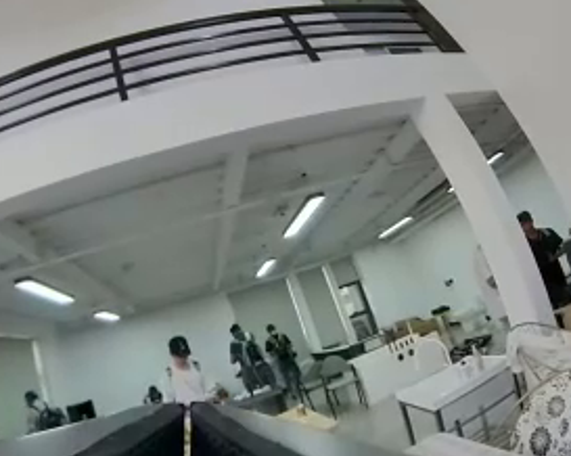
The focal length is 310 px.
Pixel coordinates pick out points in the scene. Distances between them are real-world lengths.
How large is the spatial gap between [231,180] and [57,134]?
1.37 metres

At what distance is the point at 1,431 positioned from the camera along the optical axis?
9.183ft

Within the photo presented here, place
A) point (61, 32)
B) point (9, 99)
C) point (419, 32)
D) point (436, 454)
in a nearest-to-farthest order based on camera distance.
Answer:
1. point (436, 454)
2. point (9, 99)
3. point (61, 32)
4. point (419, 32)

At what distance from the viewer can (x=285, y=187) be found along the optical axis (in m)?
3.44

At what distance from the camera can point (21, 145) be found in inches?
56.43

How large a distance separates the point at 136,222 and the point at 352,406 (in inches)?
156.66

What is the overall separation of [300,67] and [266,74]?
0.25 meters

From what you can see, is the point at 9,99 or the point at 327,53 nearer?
the point at 9,99

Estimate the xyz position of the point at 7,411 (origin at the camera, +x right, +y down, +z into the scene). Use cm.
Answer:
(-406.5, 287.1, 310.1)

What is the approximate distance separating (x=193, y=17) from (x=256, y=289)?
443.5 centimetres

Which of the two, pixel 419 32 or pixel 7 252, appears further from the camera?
pixel 419 32

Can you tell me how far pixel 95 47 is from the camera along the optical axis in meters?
1.97

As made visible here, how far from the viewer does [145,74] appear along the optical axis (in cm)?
204.0

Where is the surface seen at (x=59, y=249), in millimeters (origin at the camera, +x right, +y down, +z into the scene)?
(-2186, 194, 2558)

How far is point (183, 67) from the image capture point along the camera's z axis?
2139 mm

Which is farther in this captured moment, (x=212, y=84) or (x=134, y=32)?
(x=134, y=32)

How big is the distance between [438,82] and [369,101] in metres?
0.76

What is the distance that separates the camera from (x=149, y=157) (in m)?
1.65

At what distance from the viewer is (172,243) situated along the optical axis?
11.898 ft

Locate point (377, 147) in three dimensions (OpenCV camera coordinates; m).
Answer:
(0.980, -0.836, 3.426)

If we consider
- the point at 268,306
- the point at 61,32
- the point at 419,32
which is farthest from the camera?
the point at 268,306

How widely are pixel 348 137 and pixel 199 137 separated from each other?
165.6cm

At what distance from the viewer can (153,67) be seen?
6.799 ft
